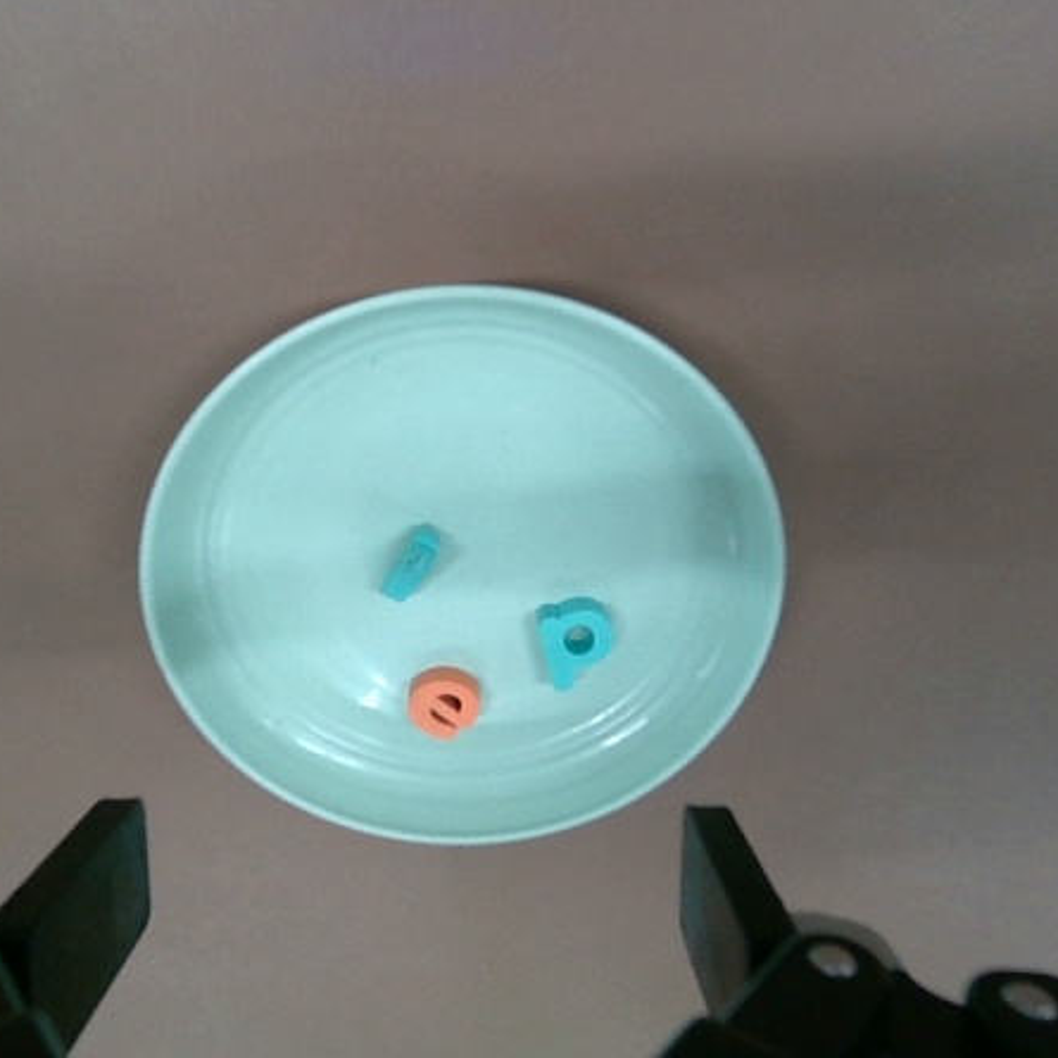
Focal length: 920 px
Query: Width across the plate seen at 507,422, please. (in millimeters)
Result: around 196 millimeters
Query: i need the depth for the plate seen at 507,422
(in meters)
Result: around 0.286 meters
